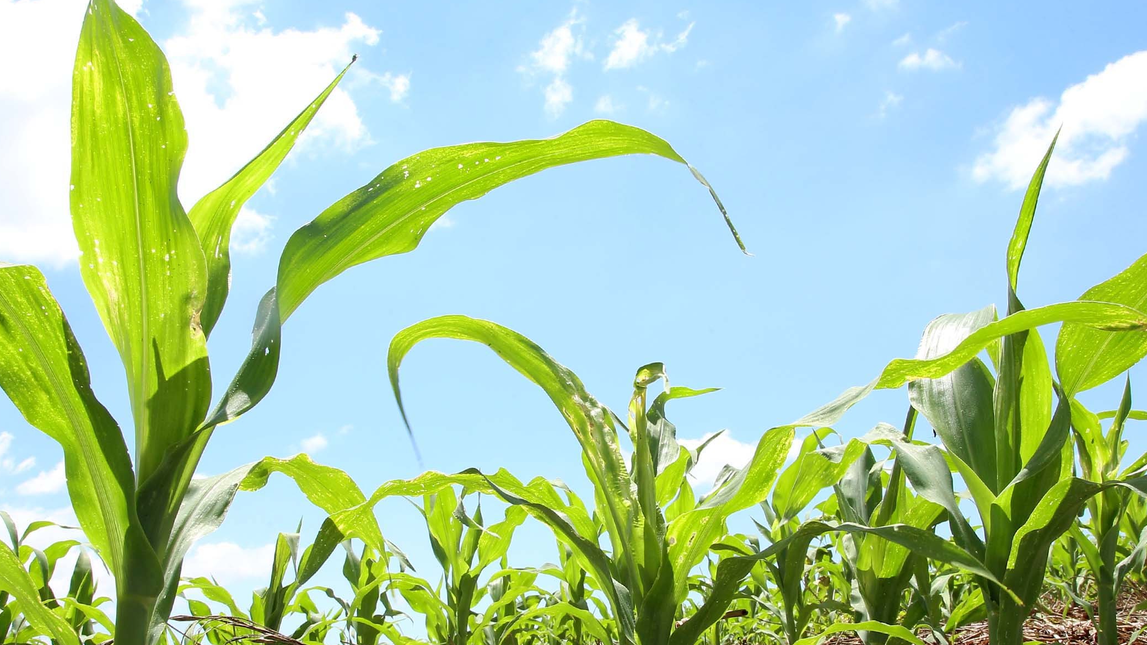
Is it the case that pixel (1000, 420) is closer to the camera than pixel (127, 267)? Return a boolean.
false
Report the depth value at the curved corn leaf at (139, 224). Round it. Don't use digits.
forty-eight centimetres
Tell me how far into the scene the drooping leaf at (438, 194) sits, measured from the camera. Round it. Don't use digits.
fifty centimetres
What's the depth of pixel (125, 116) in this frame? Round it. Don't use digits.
forty-seven centimetres
